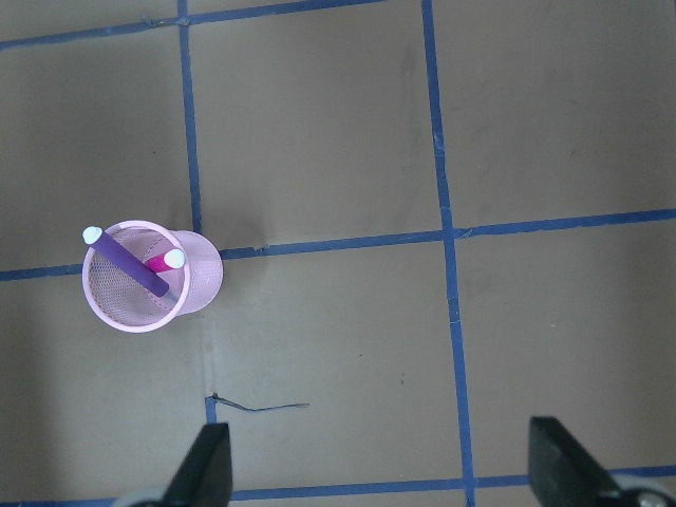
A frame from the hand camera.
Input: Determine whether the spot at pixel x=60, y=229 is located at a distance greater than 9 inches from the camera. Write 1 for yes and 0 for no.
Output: 1
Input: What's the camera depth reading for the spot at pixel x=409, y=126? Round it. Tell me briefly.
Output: The camera is 19 inches from the spot at pixel x=409, y=126.
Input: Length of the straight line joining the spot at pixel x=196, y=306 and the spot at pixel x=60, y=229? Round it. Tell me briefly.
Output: Just about 7 inches.
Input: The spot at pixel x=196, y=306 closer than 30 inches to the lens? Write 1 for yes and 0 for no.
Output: 1
